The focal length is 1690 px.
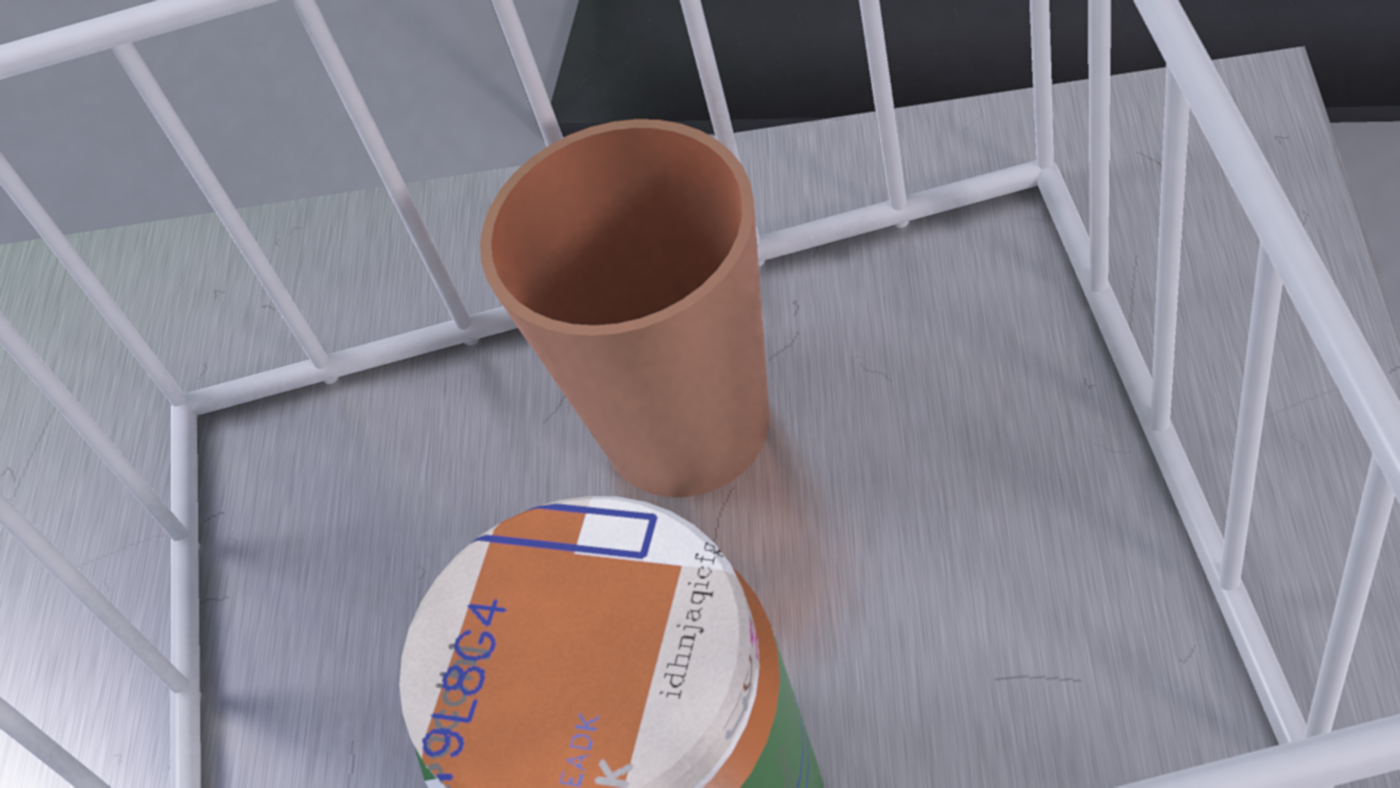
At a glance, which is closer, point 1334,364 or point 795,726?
point 1334,364

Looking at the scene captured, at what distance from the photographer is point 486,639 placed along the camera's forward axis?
0.357 meters

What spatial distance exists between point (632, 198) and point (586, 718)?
0.173 m

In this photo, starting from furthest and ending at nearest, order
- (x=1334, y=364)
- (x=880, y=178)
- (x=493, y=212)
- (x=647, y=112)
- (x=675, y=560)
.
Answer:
(x=647, y=112) → (x=880, y=178) → (x=493, y=212) → (x=675, y=560) → (x=1334, y=364)

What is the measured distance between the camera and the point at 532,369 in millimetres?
529

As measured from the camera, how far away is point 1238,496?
1.298 ft

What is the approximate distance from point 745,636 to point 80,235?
36.0 centimetres

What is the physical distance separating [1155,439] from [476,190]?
0.807 feet

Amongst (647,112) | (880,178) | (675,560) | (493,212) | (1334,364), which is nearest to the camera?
(1334,364)

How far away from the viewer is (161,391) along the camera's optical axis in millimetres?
553

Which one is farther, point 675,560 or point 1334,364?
point 675,560

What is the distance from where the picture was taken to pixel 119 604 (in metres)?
0.507

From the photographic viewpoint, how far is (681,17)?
5.023 ft

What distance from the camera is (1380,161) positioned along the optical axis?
4.303 feet

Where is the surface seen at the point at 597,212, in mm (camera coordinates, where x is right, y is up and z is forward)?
(-28, 50, 468)

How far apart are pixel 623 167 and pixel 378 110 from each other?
1.156 m

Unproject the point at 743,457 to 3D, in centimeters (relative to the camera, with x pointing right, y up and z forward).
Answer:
(1.2, -1.8, 48.5)

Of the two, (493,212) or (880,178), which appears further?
(880,178)

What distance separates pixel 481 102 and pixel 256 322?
1.011 m

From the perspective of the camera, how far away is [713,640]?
1.137ft

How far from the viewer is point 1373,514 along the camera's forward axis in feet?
1.002

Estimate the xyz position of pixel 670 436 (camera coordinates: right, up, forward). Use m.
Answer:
(-0.008, -0.012, 0.457)

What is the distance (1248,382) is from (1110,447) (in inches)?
4.53
